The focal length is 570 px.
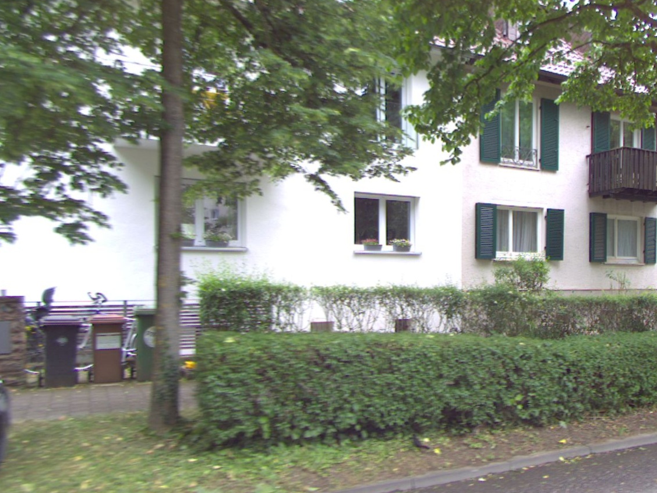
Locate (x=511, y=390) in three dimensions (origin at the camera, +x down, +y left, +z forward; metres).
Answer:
(1.39, -1.85, 5.54)

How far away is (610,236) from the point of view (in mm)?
16324

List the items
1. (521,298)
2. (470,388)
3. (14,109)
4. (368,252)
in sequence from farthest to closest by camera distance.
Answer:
(368,252), (521,298), (470,388), (14,109)

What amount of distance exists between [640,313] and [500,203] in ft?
14.2

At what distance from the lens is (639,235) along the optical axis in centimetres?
1668

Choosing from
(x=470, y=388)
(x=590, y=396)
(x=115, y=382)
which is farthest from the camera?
(x=115, y=382)

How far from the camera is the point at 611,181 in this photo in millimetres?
14820

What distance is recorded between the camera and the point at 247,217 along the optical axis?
38.7 feet

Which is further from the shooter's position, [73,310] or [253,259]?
[253,259]

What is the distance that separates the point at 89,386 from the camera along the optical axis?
7662mm

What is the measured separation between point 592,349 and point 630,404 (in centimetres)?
110

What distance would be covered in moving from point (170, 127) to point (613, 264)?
1487 centimetres

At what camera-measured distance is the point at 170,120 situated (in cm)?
507

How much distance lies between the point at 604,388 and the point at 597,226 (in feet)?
36.5

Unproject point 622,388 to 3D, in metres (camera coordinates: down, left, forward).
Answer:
(1.56, -3.37, 6.17)

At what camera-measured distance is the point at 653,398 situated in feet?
20.8

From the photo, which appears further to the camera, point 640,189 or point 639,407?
point 640,189

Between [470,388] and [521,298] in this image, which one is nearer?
[470,388]

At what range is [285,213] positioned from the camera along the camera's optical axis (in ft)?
39.6

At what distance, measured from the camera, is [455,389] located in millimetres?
5229

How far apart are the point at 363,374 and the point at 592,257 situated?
13.3 meters

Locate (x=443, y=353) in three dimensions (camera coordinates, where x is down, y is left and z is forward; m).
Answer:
(0.95, -1.07, 5.18)

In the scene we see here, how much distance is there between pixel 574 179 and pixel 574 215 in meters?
1.00
